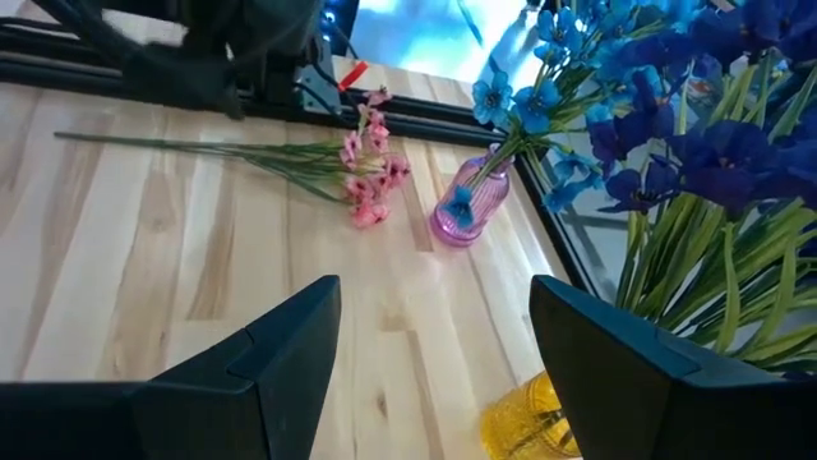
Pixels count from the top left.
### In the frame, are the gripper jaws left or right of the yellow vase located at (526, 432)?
left

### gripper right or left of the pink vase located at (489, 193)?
left

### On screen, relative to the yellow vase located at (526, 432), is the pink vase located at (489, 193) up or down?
up

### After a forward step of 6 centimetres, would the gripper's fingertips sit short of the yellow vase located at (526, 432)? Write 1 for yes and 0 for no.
1

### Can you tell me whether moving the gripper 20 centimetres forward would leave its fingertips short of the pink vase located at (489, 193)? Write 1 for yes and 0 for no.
1

